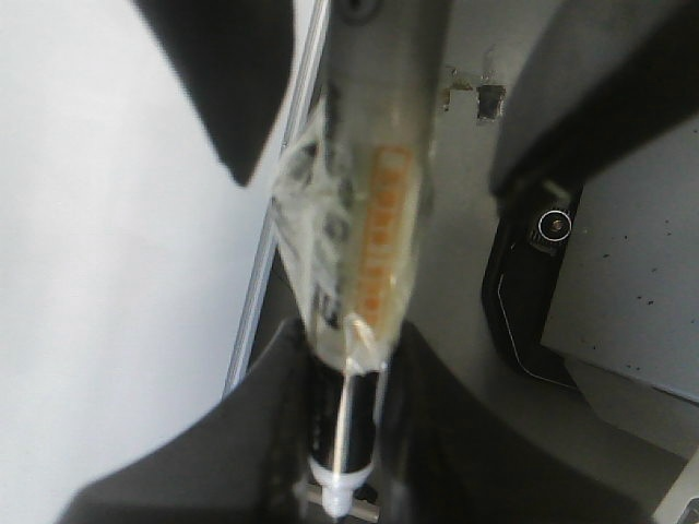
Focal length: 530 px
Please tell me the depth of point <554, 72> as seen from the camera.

4.9 cm from the camera.

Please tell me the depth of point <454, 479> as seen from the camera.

6.5 cm from the camera.

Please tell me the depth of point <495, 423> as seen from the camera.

8.1 cm from the camera.

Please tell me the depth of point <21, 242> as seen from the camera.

28.9 cm from the camera.

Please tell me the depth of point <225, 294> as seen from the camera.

40.2 cm from the camera.

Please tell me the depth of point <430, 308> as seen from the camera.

106.0 cm from the camera.

